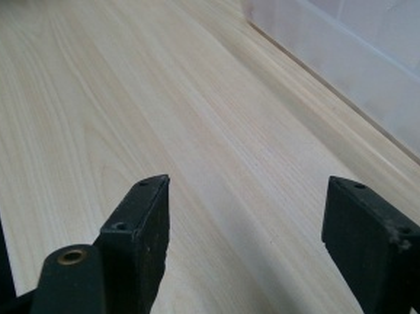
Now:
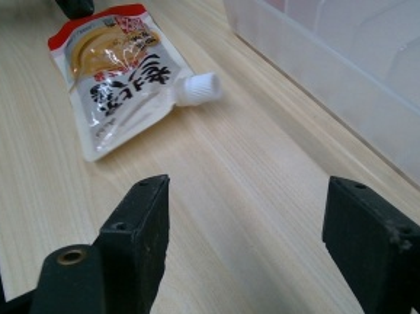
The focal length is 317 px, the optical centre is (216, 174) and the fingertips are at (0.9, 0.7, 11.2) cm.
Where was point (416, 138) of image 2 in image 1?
out of view
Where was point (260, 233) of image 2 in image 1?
[279, 228]
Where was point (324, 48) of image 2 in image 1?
[349, 35]
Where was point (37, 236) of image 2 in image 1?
[47, 229]
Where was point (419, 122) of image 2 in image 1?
out of view
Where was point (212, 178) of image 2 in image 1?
[228, 171]
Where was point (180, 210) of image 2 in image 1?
[195, 204]
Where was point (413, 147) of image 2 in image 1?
out of view
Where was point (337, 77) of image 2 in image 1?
[362, 66]
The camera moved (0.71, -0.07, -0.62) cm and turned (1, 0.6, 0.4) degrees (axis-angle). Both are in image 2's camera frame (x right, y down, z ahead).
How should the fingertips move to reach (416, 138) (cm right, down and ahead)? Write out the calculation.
Same point in image 1: out of view, so can't triangulate
Estimated depth ≈ 14.0 cm
Right of the camera = (x − centre x) × depth ÷ focal length = (416 − 216) × 14.0 ÷ 317 = 8.8 cm
Down from the camera = (y − centre y) × depth ÷ focal length = (138 − 174) × 14.0 ÷ 317 = -1.6 cm
From the fingertips = (right, down, depth) − fingertips = (8.8, -1.6, 14.0) − (0.9, 0.7, 11.2) = (7.9, -2.3, 2.8) cm
Is that point where the fingertips would close? no
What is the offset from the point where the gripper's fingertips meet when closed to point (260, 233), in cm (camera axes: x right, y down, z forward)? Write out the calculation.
Same point in image 1: (279, 228)
Lens distortion: small
Corrected for the turn = (279, 228) rotated by (-1, -0.6, -0.4) degrees = (276, 233)
Shift in x = 276 − 260 = 16 px
Pixels from centre = 276 − 216 = 60 px
Depth = (focal length × move right − pixels from centre × move ahead) ÷ shift = (317 × 0.71 − 60 × (-0.62)) ÷ 16 = (225.07 − (-37.2)) ÷ 16 = 262.27 ÷ 16 = 16.4 cm
Right of the camera = (x − centre x) × depth ÷ focal length = (260 − 216) × 16.4 ÷ 317 = 2.3 cm
Down from the camera = (y − centre y) × depth ÷ focal length = (233 − 174) × 16.4 ÷ 317 = 3.1 cm
From the fingertips = (right, down, depth) − fingertips = (2.3, 3.1, 16.4) − (0.9, 0.7, 11.2) = (1.4, 2.4, 5.2) cm
Is that point where the fingertips would close? no
